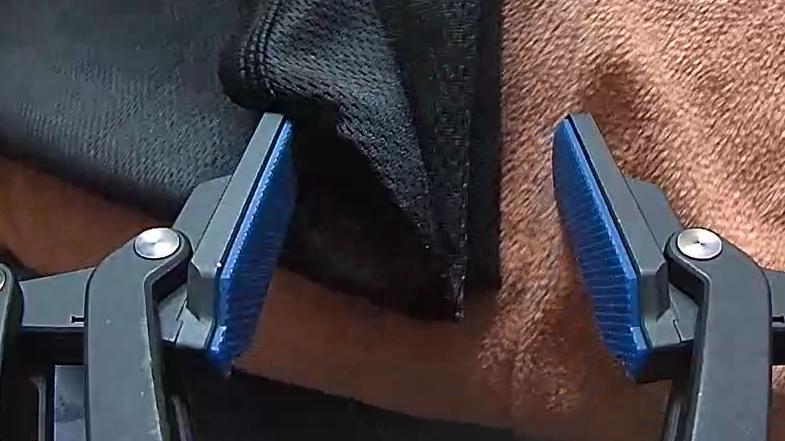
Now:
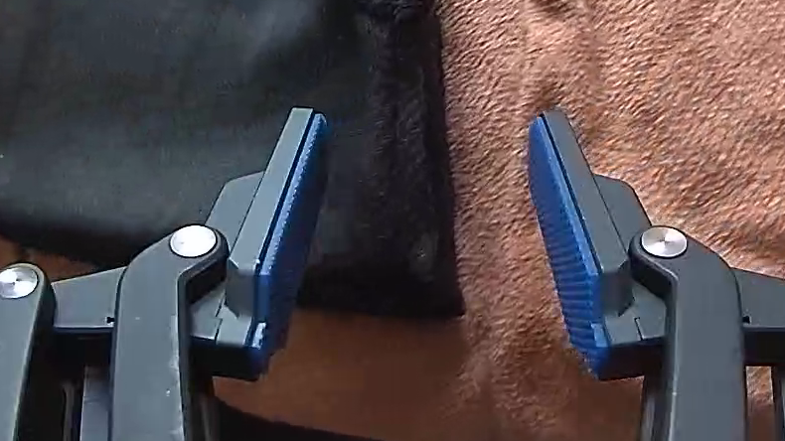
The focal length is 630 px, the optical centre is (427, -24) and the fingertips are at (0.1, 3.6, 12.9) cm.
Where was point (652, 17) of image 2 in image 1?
out of view
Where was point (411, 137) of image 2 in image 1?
[449, 92]
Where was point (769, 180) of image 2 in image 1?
out of view
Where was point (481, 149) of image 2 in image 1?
[534, 95]
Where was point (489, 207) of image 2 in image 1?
[536, 159]
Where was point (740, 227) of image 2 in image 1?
out of view
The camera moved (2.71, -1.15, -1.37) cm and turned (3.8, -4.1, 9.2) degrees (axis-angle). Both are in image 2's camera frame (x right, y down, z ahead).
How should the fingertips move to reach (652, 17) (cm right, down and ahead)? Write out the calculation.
In image 1: out of view, so can't triangulate
Estimated depth ≈ 14.9 cm
Right of the camera ≈ 5.6 cm
Down from the camera ≈ 1.0 cm
From the fingertips = (right, down, depth) - fingertips = (5.6, 1.0, 14.9) - (0.1, 3.6, 12.9) = (5.5, -2.6, 2.0) cm
Would the fingertips close on that exact spot? no
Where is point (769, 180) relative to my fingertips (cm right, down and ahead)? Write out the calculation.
In image 1: out of view, so can't triangulate
Estimated depth ≈ 12.0 cm
Right of the camera ≈ 7.6 cm
Down from the camera ≈ 4.6 cm
From the fingertips = (right, down, depth) - fingertips = (7.6, 4.6, 12.0) - (0.1, 3.6, 12.9) = (7.5, 1.0, -0.9) cm
Would the fingertips close on that exact spot? no
